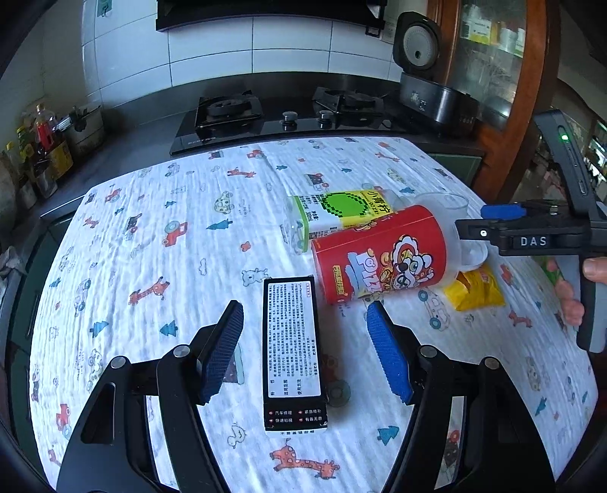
### Based on this photo, what's the distance between pixel 388,154 and pixel 458,348? Report lengths in millimetres.
398 mm

### Which one's nearer, pixel 414,380 or pixel 275,311?
Pixel 414,380

### Let me know the depth of pixel 242,393. Report lengths in millimetres.
148 mm

### Which of pixel 458,348 and pixel 388,154 is at the front, depth-wise?
Pixel 458,348

### Which is the far one, pixel 126,312 or pixel 337,435?
Pixel 126,312

